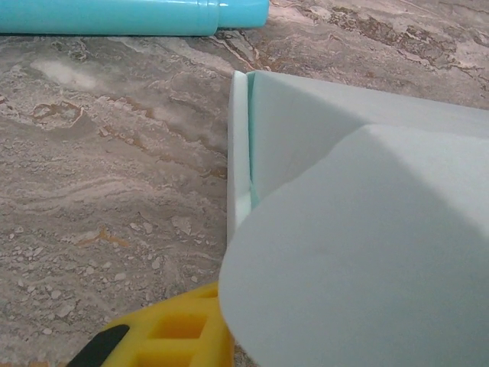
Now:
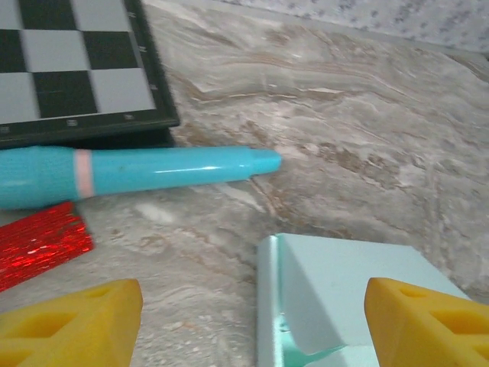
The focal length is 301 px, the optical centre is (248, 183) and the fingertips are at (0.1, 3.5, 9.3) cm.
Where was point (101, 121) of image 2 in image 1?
out of view
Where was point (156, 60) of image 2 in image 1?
out of view
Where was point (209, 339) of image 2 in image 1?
[147, 261]
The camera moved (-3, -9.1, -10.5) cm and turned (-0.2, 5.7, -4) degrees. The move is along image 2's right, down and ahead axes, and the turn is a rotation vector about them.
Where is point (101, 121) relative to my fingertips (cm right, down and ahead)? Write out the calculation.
Match in image 1: out of view, so can't triangulate
Depth ≈ 22.3 cm
Right of the camera = (x - centre x) · depth / focal length = (101 - 248) · 22.3 / 301 = -10.9 cm
Down from the camera = (y - centre y) · depth / focal length = (121 - 183) · 22.3 / 301 = -4.6 cm
Offset = (right, down, depth) - fingertips = (-10.9, -4.6, 22.3) - (0.1, 3.5, 9.3) = (-11.0, -8.1, 13.0) cm
Between the fingers? no
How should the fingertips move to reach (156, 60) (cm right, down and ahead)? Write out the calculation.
Match in image 1: out of view, so can't triangulate
Depth ≈ 26.0 cm
Right of the camera ≈ -8.0 cm
Down from the camera ≈ -10.8 cm
Offset = (right, down, depth) - fingertips = (-8.0, -10.8, 26.0) - (0.1, 3.5, 9.3) = (-8.1, -14.3, 16.7) cm
Between the fingers? no
